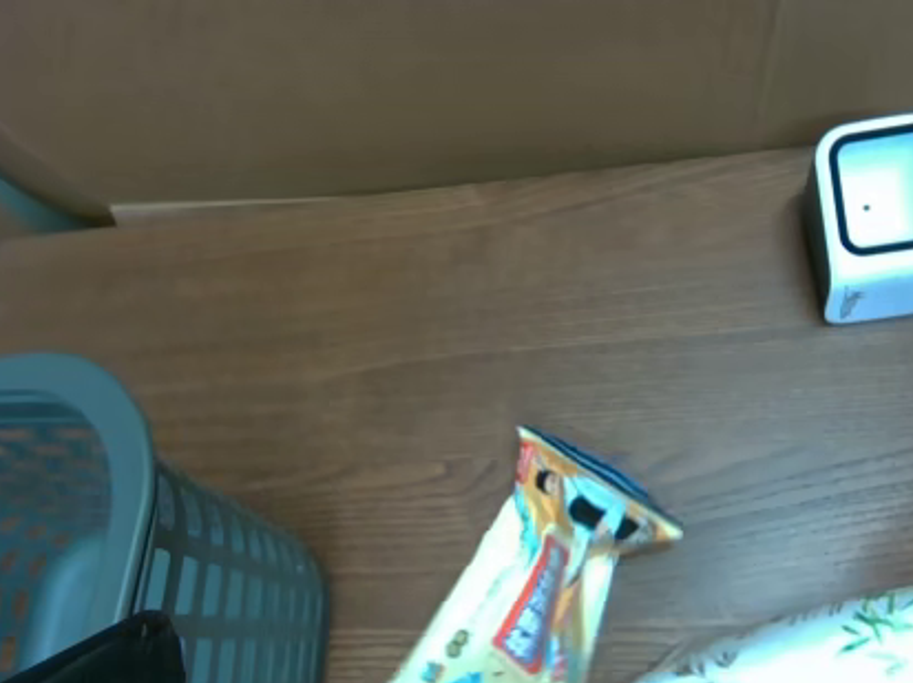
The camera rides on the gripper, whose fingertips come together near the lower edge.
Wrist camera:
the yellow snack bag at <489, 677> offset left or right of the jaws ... left 1.4 in
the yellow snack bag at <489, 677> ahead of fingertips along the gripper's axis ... 10.6 in
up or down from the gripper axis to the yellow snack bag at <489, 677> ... down
